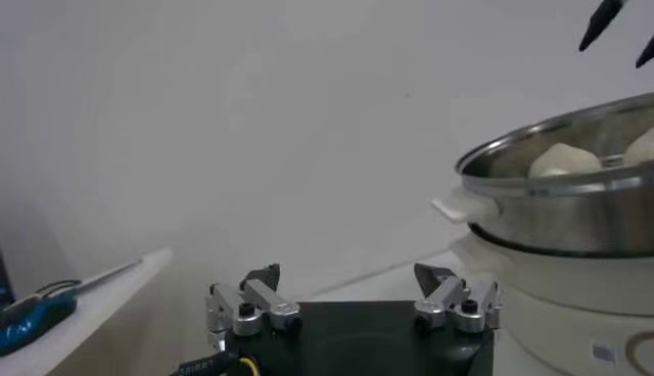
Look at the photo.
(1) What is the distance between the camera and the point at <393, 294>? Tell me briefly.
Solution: The point at <393, 294> sits 60.1 centimetres from the camera.
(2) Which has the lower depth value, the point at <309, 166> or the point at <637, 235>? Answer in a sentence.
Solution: Of the point at <637, 235> and the point at <309, 166>, the one nearer the lens is the point at <637, 235>.
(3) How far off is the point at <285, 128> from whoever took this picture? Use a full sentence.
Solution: The distance between the camera and the point at <285, 128> comes out to 64.7 centimetres.
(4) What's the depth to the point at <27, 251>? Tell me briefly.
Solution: The point at <27, 251> is at a depth of 66.0 centimetres.
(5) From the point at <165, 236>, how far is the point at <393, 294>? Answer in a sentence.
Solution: Measured in 3D, the distance from the point at <165, 236> to the point at <393, 294> is 45.8 centimetres.
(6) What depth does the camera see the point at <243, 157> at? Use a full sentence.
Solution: The distance between the camera and the point at <243, 157> comes out to 65.2 centimetres.
